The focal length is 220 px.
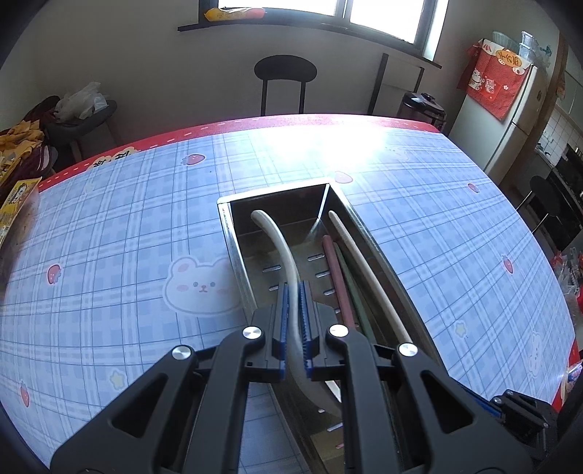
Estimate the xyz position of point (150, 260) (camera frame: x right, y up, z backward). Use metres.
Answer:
(-0.120, -0.023, -0.164)

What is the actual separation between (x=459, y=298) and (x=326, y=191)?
0.168 m

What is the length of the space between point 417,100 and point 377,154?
0.965 m

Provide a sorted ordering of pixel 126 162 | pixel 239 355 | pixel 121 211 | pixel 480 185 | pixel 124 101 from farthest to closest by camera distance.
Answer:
pixel 124 101
pixel 480 185
pixel 126 162
pixel 121 211
pixel 239 355

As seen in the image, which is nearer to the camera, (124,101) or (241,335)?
(241,335)

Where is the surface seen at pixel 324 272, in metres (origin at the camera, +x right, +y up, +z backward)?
(0.026, -0.031, -0.175)

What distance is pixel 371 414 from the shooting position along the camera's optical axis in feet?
0.136

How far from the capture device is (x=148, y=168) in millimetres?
236

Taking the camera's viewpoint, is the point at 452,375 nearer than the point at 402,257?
Yes

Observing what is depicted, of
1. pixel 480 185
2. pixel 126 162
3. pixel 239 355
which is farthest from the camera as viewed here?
pixel 480 185

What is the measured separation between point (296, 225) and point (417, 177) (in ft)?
0.679

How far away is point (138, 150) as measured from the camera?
26.3 cm

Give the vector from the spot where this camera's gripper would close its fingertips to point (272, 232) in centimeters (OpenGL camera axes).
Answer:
(-1.2, 3.6, -1.5)

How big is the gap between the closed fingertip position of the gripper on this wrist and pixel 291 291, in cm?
1.6

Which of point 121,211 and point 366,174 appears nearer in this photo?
point 121,211

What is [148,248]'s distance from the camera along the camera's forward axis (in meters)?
0.171

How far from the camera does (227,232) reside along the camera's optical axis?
0.463ft

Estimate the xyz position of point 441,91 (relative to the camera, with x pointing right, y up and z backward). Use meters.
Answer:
(1.103, 1.046, -1.122)

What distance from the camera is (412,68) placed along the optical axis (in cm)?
96.3

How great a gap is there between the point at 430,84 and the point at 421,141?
1314 millimetres

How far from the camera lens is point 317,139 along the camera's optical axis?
1.000 ft

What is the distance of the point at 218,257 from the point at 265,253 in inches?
1.52

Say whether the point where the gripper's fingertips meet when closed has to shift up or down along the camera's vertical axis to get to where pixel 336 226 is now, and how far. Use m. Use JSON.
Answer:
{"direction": "up", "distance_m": 0.041}

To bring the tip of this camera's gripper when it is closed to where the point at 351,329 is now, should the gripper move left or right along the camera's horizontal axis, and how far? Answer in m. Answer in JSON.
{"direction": "right", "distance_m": 0.023}

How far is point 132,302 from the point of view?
0.139 meters

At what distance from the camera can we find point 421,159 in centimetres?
31.7

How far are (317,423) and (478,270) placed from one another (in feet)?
0.758
